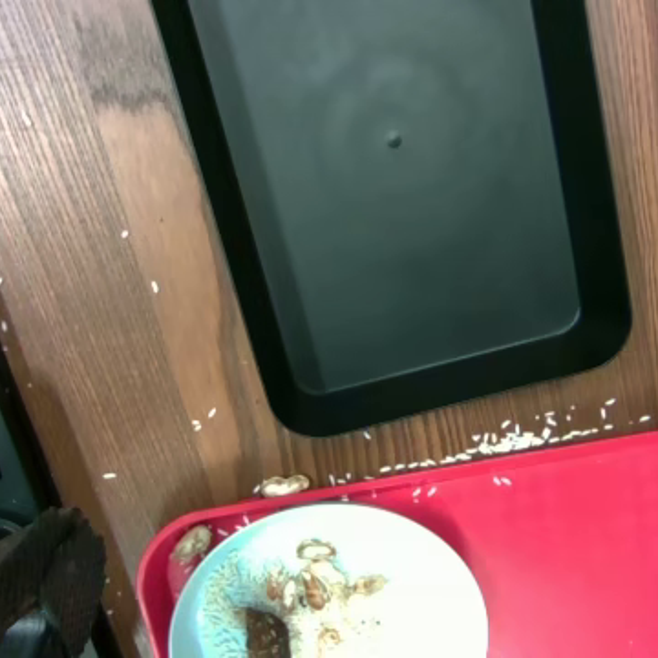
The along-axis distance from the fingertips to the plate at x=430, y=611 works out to 17.7 cm.
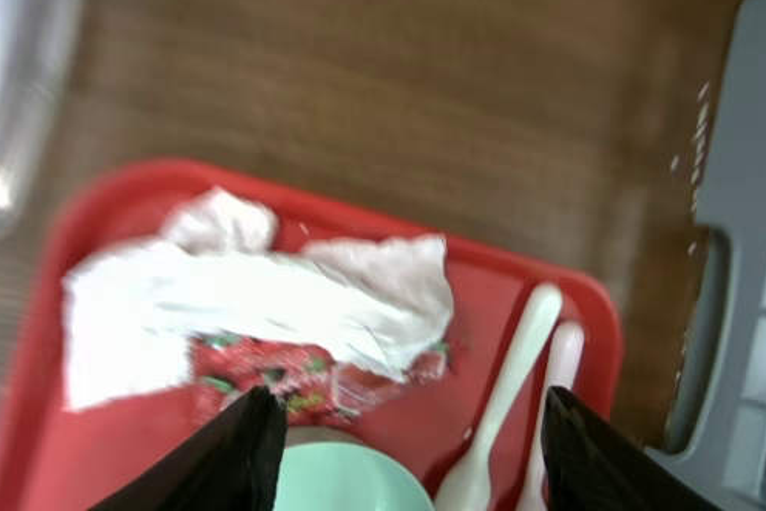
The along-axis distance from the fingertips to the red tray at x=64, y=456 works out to 8.2 cm.
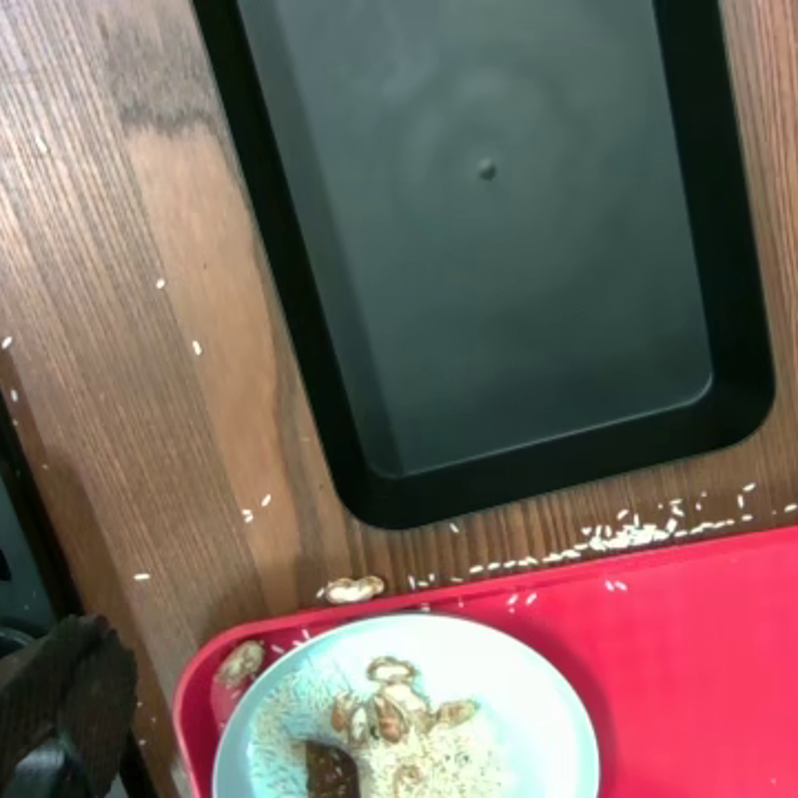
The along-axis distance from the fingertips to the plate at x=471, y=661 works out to 18.6 cm.
